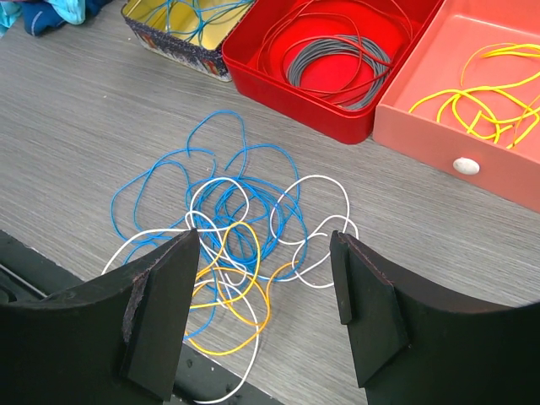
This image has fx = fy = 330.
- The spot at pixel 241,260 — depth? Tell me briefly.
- Approximately 333 mm.
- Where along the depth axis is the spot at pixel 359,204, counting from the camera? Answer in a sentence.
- I'd say 335 mm.
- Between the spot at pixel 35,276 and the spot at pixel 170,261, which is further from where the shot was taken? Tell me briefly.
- Looks like the spot at pixel 35,276.
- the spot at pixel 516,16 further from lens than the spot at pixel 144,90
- No
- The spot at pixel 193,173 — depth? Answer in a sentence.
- Its depth is about 386 mm.
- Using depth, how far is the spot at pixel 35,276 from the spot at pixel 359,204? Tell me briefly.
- ~385 mm
